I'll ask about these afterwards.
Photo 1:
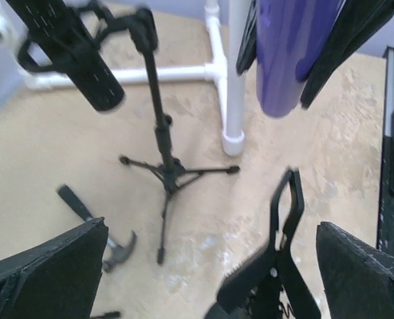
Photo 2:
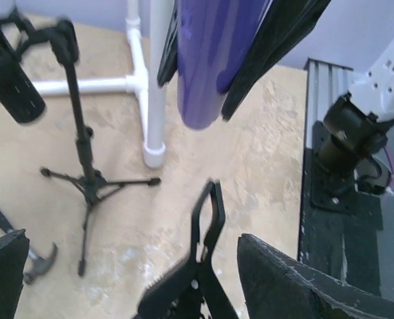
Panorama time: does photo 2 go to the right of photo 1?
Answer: yes
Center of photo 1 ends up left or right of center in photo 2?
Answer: left
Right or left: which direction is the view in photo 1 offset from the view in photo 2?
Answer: left
